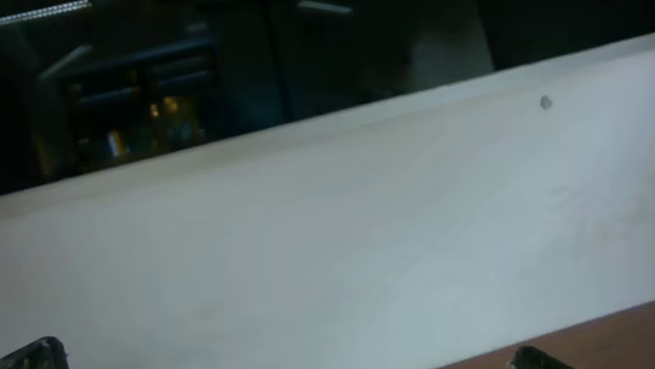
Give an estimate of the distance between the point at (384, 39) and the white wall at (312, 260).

32 cm

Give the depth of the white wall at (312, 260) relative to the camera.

63 cm

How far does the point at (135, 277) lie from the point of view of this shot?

59 cm

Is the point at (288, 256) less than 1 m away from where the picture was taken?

Yes

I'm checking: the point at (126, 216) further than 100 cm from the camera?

No

